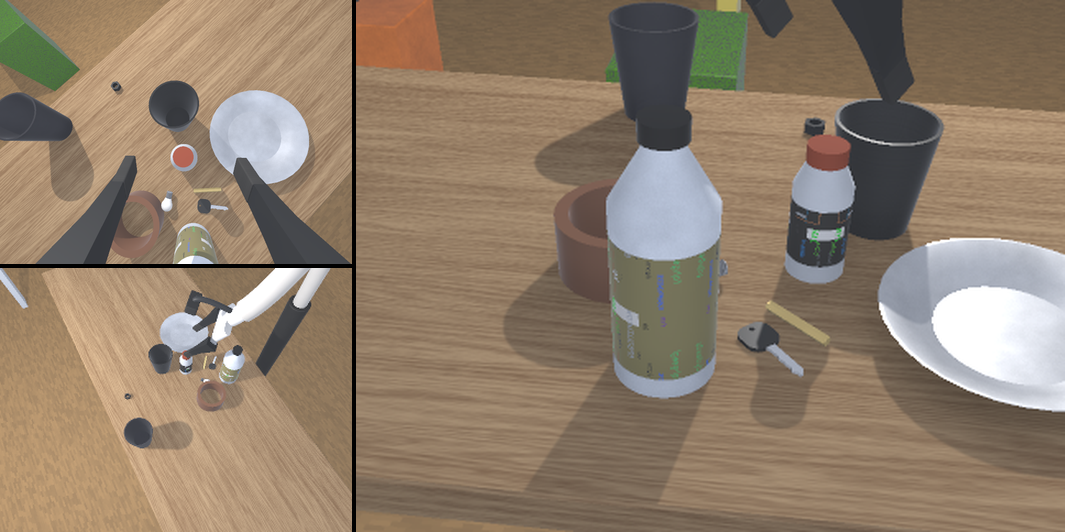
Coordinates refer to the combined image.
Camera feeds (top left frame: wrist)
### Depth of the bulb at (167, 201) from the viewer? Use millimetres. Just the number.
287

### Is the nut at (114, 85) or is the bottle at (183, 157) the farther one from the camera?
nut

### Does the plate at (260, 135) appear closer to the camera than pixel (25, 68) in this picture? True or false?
true

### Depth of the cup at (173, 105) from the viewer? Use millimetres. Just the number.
327

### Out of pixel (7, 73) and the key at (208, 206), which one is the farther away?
pixel (7, 73)

